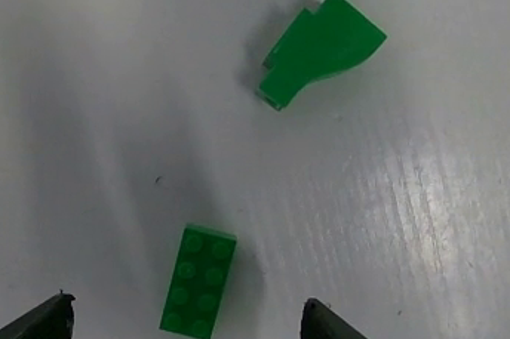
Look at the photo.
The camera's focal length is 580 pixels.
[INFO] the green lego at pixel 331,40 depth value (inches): 6
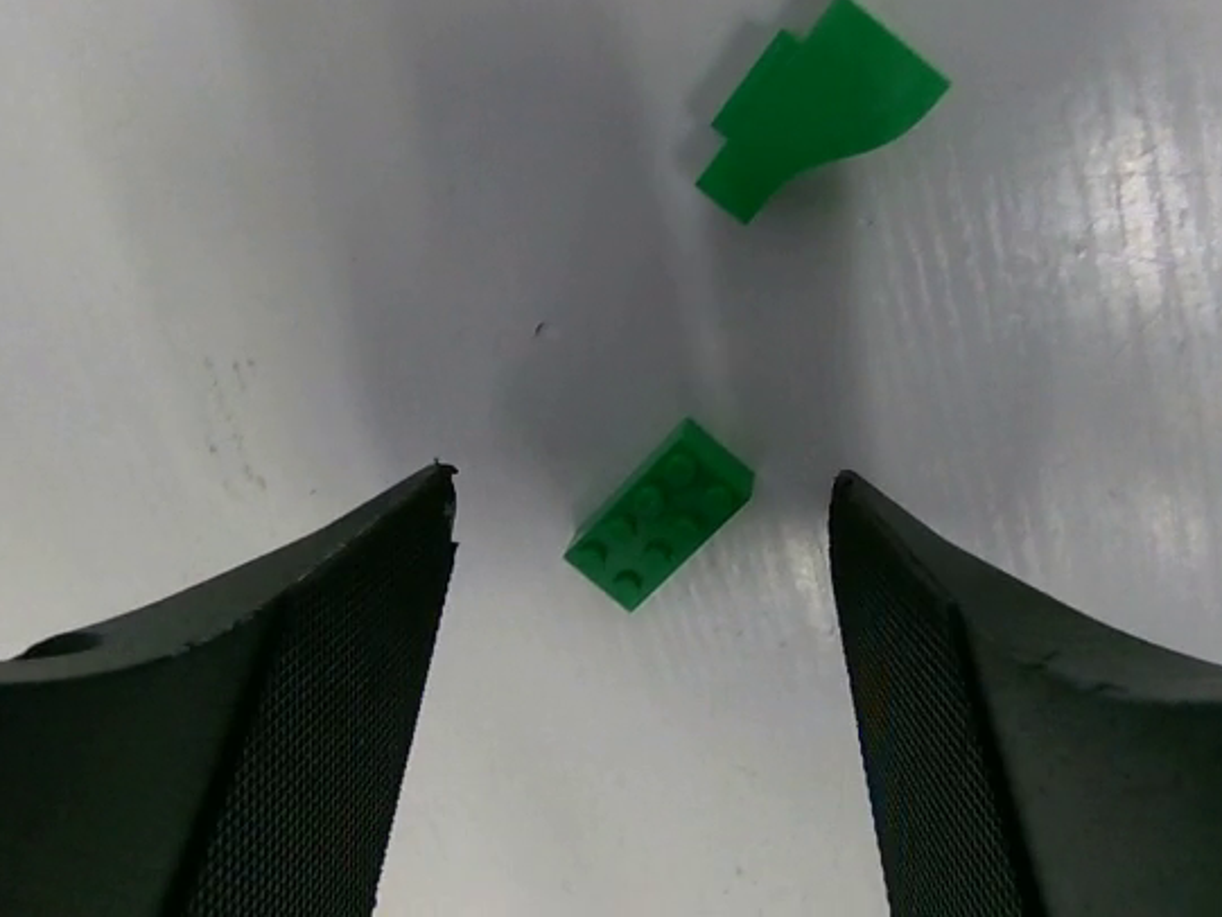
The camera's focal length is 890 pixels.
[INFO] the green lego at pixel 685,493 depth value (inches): 6
